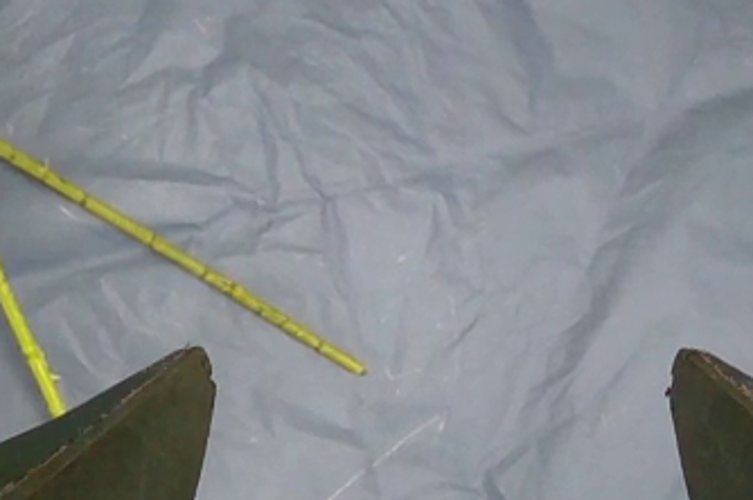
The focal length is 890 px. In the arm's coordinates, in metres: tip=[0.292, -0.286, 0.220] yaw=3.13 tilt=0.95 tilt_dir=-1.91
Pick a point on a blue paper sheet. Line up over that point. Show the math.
Blue paper sheet: at (422, 12)
Going straight down, the gripper lands at: (223, 309)
Offset right in the picture ~ 0.079 m
Offset up in the picture ~ 0.120 m
Picture right, in the arm's axes = (cos(yaw), sin(yaw)) = (cos(3.13), sin(3.13)) = (-1.000, 0.012)
Picture up, in the arm's axes = (-sin(yaw), cos(yaw)) = (-0.012, -1.000)
Move = offset right * picture right + offset up * picture up = 0.079 * (-1.000, 0.012) + 0.120 * (-0.012, -1.000) = (-0.080, -0.119) m
Goal = tip + move = (0.292, -0.286) + (-0.080, -0.119) = (0.212, -0.405) m
Distance to move = sqrt((-0.080)**2 + (-0.119)**2) = 0.143 m
Lined up before moving (within 0.02 m)? 0.143 >= 0.02, so no
